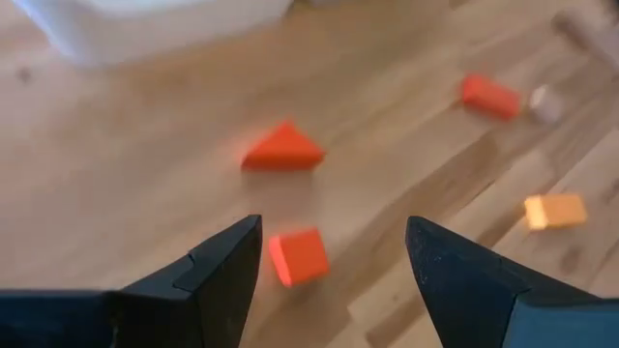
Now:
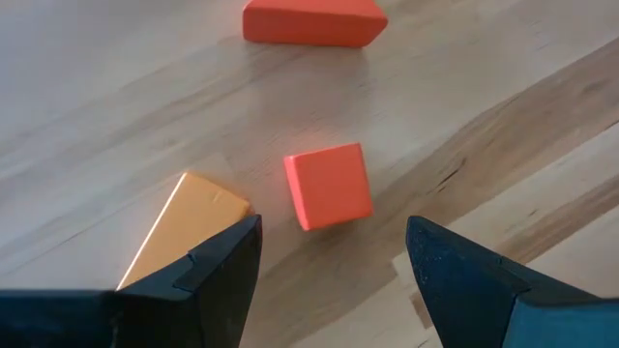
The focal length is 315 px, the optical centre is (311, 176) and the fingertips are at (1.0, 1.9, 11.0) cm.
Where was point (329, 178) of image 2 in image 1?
[300, 249]
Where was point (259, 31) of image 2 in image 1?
[253, 165]
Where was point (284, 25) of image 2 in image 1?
[268, 162]
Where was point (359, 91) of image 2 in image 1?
[312, 195]
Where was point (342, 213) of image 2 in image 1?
[311, 271]
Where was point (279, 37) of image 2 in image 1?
[264, 168]
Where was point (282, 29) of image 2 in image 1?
[267, 164]
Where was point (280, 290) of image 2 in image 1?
[269, 338]
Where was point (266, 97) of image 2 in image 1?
[257, 203]
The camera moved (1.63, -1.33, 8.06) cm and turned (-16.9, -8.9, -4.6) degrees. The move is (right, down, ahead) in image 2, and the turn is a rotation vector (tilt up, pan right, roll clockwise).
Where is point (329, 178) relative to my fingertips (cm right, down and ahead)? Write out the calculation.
Match in image 1: (300, 249)
Lens distortion: small
Corrected for the turn = (300, 249) rotated by (16.9, 8.9, 4.6) degrees = (347, 156)
Parallax in y = 156 - 178 = -22 px
Pixels from centre = 156 - 176 = -20 px
Depth = (focal length · move down - pixels from centre · move ahead) / parallax = (315 · (-1.33) - (-20) · 8.06) / (-22) = (-418.95 - (-161.2)) / (-22) = -257.75 / (-22) = 11.7 cm
Right of the camera = (x - centre x) · depth / focal length = (329 - 311) · 11.7 / 315 = 0.7 cm
Down from the camera = (y - centre y) · depth / focal length = (178 - 176) · 11.7 / 315 = 0.1 cm
From the fingertips = (right, down, depth) - fingertips = (0.7, 0.1, 11.7) - (1.0, 1.9, 11.0) = (-0.3, -1.8, 0.7) cm
Between the fingers? maybe
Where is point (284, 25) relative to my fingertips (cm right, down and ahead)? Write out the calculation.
Match in image 1: (268, 162)
Lens distortion: small
Corrected for the turn = (268, 162) rotated by (16.9, 8.9, 4.6) degrees = (322, 64)
Parallax in y = 64 - 25 = 39 px
Pixels from centre = 64 - 176 = -112 px
Depth = (focal length · move down - pixels from centre · move ahead) / parallax = (315 · (-1.33) - (-112) · 8.06) / 39 = (-418.95 - (-902.72)) / 39 = 483.77 / 39 = 12.4 cm
Right of the camera = (x - centre x) · depth / focal length = (284 - 311) · 12.4 / 315 = -1.1 cm
Down from the camera = (y - centre y) · depth / focal length = (25 - 176) · 12.4 / 315 = -5.9 cm
From the fingertips = (right, down, depth) - fingertips = (-1.1, -5.9, 12.4) - (1.0, 1.9, 11.0) = (-2.1, -7.8, 1.4) cm
Between the fingers? no
